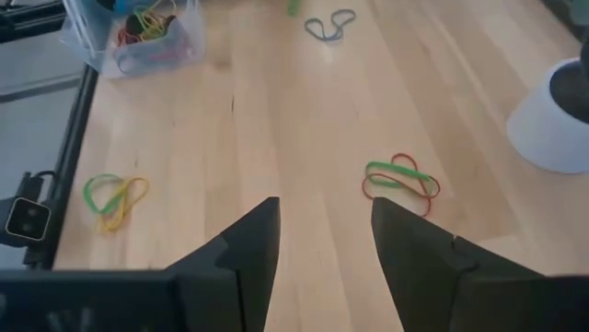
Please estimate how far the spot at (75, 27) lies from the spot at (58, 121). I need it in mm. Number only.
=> 151
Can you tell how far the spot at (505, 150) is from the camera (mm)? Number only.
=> 342
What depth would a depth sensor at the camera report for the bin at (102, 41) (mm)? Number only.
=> 509
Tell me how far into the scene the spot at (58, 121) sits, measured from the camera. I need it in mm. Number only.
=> 465
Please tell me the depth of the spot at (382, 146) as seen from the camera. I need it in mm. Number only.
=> 366
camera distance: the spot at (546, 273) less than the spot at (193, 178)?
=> yes
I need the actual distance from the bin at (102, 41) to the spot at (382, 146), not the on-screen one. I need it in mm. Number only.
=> 496
